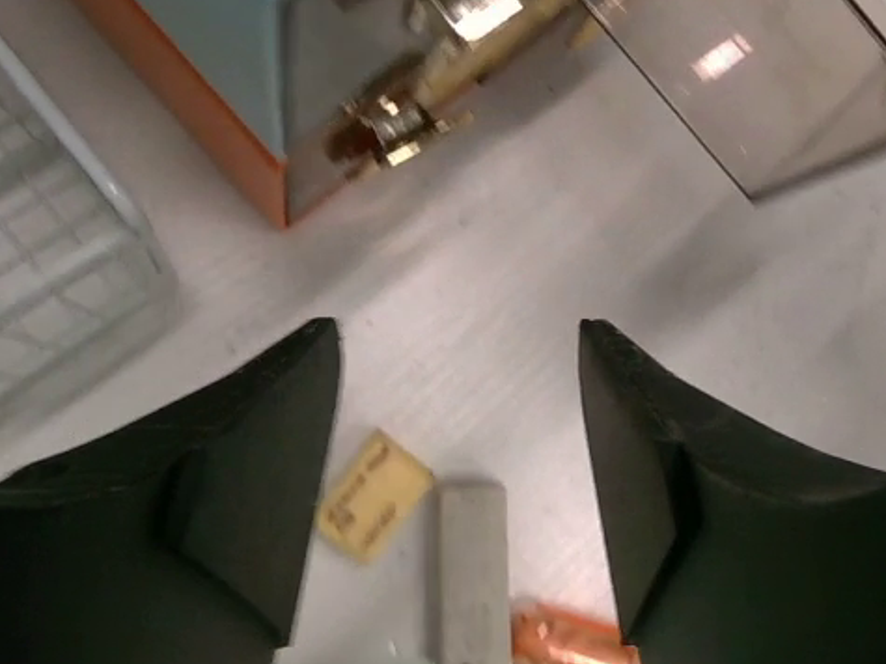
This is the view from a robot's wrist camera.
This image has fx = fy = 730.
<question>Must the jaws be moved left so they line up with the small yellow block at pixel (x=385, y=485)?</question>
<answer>Yes</answer>
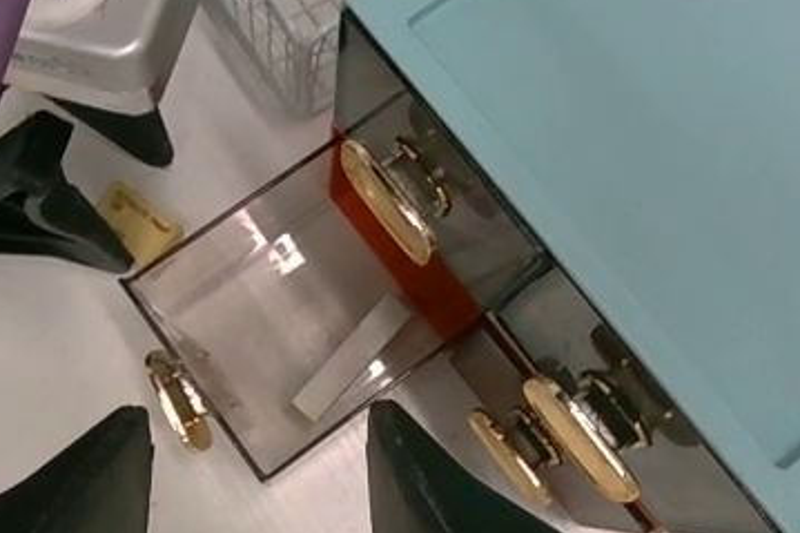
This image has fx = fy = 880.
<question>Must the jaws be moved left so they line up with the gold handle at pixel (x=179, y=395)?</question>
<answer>Yes</answer>
